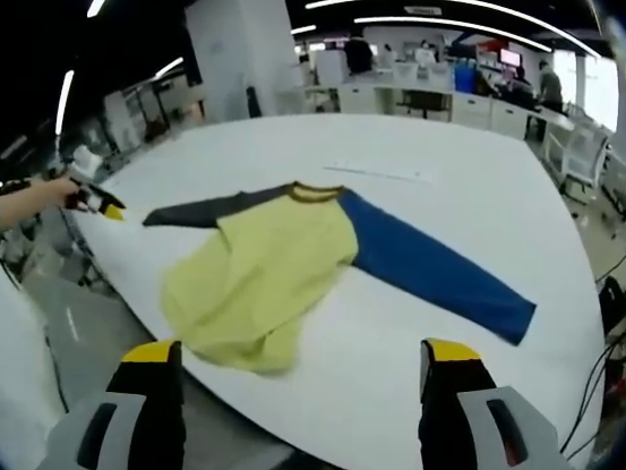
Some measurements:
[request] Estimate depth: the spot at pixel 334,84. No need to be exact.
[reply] 220 cm.
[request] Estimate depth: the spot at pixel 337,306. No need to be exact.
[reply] 32 cm.
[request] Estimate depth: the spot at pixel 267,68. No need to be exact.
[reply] 243 cm.
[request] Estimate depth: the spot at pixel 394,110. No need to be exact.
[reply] 276 cm.
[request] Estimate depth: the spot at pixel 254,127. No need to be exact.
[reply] 120 cm.
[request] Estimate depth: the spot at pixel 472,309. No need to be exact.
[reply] 27 cm.
